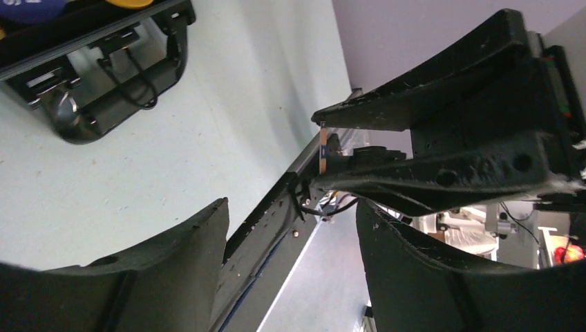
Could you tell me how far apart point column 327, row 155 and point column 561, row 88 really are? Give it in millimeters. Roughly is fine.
It's about 118 mm.

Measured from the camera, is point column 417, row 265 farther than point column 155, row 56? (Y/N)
N

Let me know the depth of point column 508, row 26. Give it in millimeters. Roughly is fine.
137 mm or so.

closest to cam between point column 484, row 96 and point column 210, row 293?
Point column 210, row 293, I think.

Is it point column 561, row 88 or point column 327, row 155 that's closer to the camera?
That's point column 561, row 88.

